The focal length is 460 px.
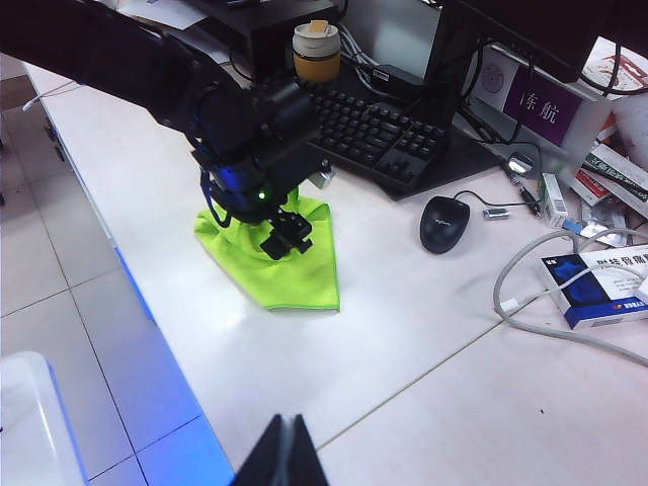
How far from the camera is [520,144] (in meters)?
0.731

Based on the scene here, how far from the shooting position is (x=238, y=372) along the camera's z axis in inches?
19.69

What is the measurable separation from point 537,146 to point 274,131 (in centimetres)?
46.8

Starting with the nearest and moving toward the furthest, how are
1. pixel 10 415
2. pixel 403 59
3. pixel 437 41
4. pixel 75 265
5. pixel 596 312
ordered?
1. pixel 10 415
2. pixel 596 312
3. pixel 437 41
4. pixel 403 59
5. pixel 75 265

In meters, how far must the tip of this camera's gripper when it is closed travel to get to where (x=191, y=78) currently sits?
0.326

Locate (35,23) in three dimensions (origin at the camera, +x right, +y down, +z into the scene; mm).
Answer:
(-180, -133, 281)

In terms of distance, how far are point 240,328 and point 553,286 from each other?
38.8 cm

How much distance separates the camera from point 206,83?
1.198 ft

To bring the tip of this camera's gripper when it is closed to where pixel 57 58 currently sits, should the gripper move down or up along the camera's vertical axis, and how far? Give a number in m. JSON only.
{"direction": "up", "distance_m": 0.156}

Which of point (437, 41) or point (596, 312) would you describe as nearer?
point (596, 312)

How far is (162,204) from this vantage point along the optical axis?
2.215ft

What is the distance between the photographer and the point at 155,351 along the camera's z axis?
135.8cm

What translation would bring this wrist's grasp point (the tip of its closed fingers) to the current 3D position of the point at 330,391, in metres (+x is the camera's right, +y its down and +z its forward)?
(0.010, 0.122, 0.394)

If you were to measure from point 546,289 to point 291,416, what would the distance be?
0.359m

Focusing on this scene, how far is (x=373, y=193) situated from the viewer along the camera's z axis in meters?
0.709

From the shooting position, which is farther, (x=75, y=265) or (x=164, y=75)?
(x=75, y=265)

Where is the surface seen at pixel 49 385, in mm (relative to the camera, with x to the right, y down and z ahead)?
(-293, 150, 482)

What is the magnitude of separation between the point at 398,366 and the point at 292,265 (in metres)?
0.184

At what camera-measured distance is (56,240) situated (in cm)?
163.9

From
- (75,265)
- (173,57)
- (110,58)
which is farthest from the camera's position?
(75,265)

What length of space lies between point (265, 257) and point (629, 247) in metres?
0.482

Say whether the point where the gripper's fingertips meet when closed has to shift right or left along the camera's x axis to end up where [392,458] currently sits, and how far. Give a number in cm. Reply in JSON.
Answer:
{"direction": "right", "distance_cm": 6.9}

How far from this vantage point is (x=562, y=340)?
0.542m

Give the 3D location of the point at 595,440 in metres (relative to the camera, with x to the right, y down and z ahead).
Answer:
(0.268, 0.201, 0.464)

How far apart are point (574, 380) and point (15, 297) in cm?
159.7

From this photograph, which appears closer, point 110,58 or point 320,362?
point 110,58

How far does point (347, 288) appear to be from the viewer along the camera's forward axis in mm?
584
